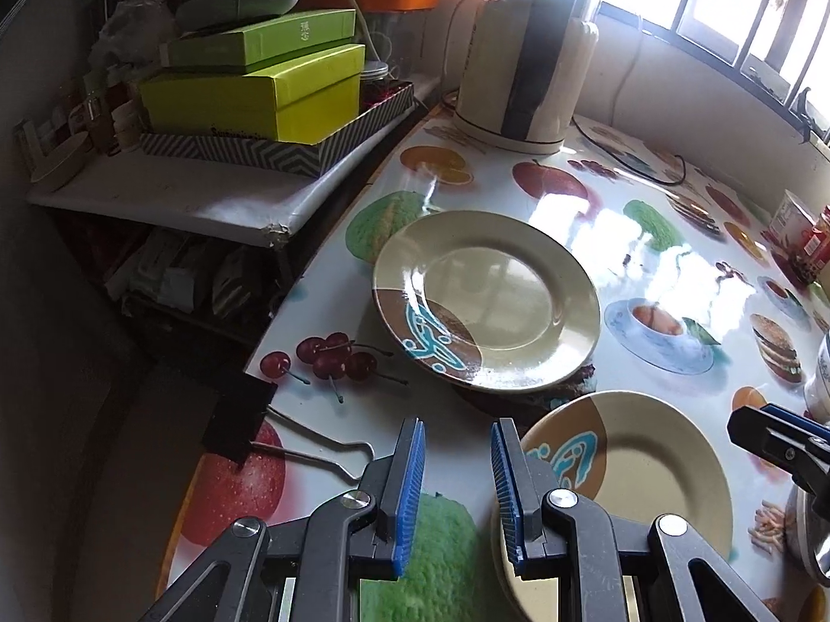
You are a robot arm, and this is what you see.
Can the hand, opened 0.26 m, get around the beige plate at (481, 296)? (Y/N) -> Y
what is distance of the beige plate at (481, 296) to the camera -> Estimated at 234 mm.
